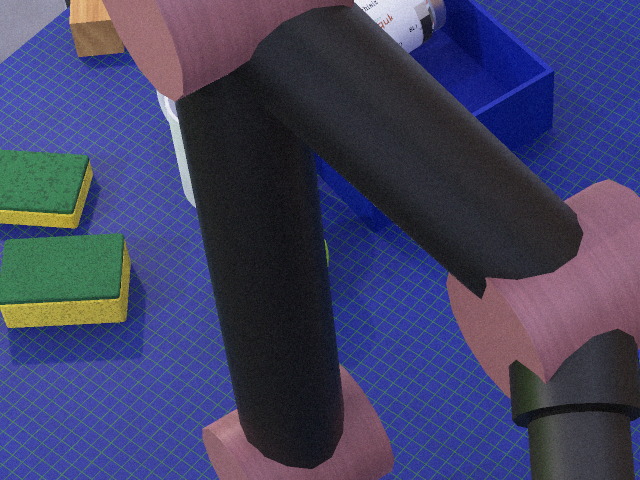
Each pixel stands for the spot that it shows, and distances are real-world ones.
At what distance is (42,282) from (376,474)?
0.408 m

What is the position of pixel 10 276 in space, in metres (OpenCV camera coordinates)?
(-0.263, 0.031, 1.529)

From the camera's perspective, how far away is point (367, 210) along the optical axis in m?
1.564

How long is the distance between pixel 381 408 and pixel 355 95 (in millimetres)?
602

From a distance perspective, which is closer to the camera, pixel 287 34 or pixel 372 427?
pixel 287 34

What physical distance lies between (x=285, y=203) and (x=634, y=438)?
53.7 cm

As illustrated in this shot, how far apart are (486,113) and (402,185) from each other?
25.51 inches

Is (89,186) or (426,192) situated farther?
(89,186)

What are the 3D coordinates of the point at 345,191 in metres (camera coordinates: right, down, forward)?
(0.023, -0.043, 1.587)

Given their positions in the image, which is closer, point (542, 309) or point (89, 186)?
point (542, 309)

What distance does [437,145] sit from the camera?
0.922m

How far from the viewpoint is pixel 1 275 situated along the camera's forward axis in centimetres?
153.0

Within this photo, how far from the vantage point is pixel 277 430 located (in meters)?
1.173

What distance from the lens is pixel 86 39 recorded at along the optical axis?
1726 millimetres

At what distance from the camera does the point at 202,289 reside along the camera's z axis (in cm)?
155.5

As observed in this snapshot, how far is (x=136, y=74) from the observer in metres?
1.723

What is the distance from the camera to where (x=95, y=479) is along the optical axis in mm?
1444

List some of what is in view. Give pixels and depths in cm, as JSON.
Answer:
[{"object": "cube", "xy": [93, 29], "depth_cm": 171.6}]
